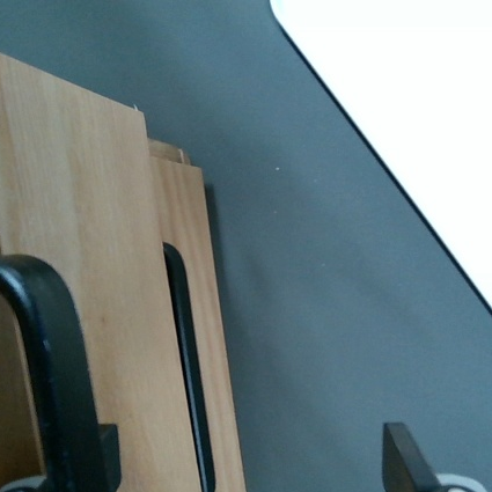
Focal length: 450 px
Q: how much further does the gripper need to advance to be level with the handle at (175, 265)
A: ~0.114 meters.
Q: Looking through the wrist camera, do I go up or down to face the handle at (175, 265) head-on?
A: Up.
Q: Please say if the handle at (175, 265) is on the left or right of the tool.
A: Left.
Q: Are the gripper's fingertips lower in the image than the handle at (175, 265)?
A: Yes.
